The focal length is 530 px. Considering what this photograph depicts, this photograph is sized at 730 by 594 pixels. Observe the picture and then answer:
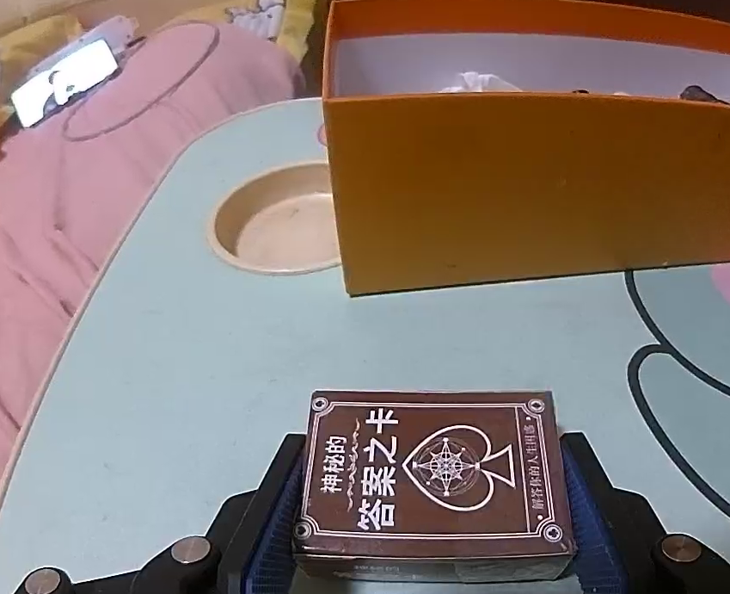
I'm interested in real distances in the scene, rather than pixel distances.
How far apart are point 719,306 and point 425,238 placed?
0.346 feet

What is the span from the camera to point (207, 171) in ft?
0.79

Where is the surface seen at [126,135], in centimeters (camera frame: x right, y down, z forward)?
(-23.8, -15.7, 46.8)

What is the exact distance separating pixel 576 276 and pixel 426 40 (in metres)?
0.13

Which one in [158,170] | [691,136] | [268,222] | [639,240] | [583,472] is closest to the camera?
[583,472]

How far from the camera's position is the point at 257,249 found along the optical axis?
0.694 ft

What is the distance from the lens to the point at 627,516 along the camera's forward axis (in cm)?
7.9

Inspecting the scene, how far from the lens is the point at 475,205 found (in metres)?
0.15

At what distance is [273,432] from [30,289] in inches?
11.28

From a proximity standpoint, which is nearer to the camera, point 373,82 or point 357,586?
point 357,586

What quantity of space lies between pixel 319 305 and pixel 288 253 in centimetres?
4.4

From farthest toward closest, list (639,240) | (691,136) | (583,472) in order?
1. (639,240)
2. (691,136)
3. (583,472)

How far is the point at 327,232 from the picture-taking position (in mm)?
214

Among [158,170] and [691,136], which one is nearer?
[691,136]

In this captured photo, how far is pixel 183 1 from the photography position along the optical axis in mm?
686

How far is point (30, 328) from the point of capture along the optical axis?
295 millimetres

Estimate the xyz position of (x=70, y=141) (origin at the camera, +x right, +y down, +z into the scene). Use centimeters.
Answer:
(-33.2, -17.1, 50.5)

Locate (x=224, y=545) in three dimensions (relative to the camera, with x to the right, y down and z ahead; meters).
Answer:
(-0.025, 0.042, 0.082)

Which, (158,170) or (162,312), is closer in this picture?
(162,312)

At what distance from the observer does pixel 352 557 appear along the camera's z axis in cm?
9.2

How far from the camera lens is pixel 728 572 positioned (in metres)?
0.06

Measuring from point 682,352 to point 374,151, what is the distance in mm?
110

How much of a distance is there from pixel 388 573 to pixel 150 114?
0.51 meters
